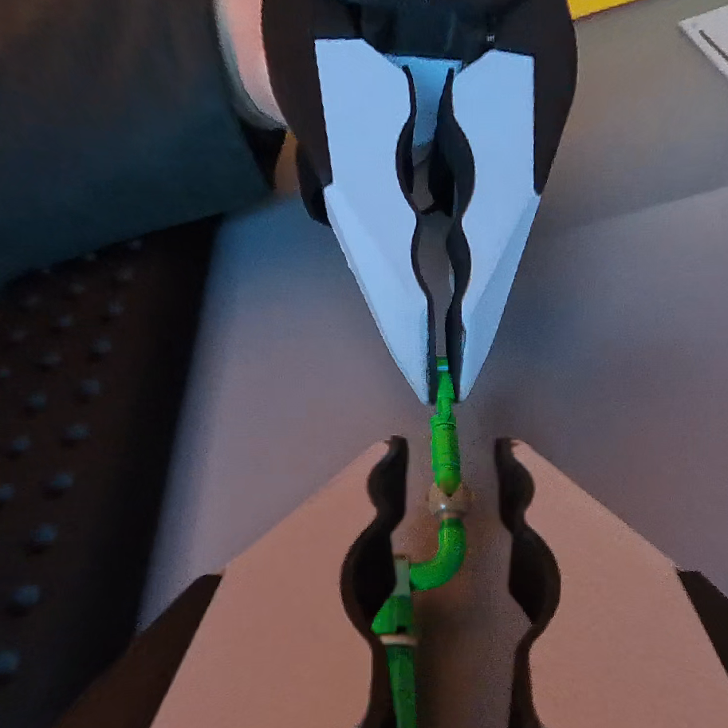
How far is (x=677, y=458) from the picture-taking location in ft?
0.605

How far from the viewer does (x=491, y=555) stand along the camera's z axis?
0.603ft

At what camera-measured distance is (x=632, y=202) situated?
0.270m

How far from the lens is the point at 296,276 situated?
310 millimetres

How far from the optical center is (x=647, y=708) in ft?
0.206

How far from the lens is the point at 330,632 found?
0.264 ft

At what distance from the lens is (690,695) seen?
0.209 feet

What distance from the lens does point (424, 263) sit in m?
0.294

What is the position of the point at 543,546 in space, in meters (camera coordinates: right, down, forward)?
(0.028, 0.029, 0.093)

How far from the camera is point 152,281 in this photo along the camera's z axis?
307 millimetres
